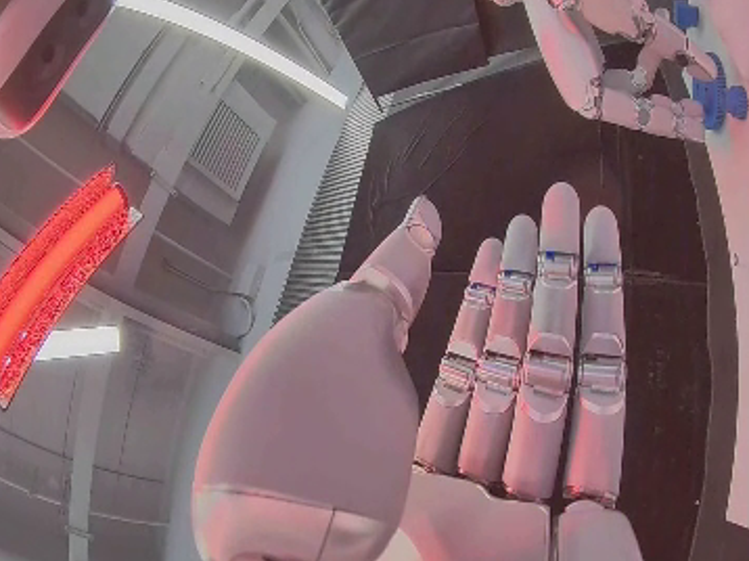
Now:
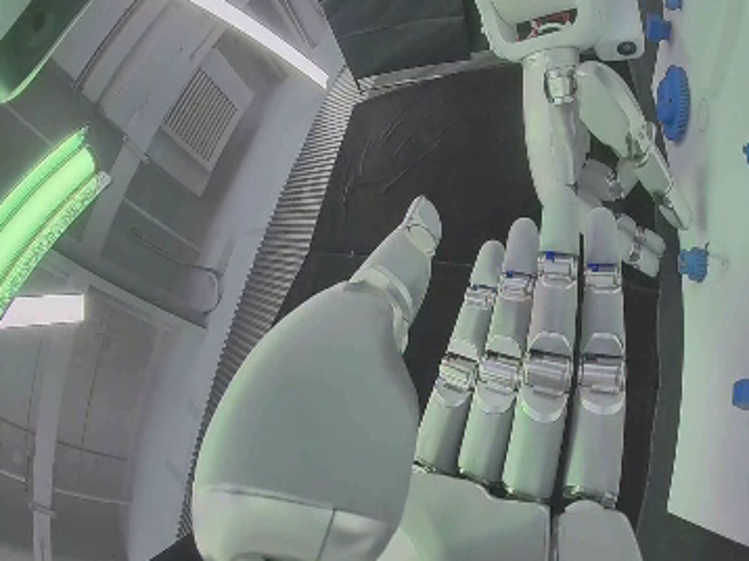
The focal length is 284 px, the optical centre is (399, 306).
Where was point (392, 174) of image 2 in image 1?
[418, 189]
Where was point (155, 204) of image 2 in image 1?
[185, 235]
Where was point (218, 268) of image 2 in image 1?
[250, 294]
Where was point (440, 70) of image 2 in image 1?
[459, 79]
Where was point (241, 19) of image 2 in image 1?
[257, 49]
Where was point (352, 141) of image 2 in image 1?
[375, 158]
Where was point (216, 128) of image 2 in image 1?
[241, 158]
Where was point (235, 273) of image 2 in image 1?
[266, 297]
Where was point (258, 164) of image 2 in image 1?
[284, 189]
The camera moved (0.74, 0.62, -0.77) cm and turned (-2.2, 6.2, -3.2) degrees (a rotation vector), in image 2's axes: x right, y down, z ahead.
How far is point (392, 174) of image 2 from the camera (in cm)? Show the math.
Same point in image 1: (418, 189)
Lens distortion: too large to triangulate
Estimated depth ~ 110.3 cm
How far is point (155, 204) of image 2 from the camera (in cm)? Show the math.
Same point in image 1: (185, 235)
Lens distortion: too large to triangulate
Estimated depth ~ 155.6 cm
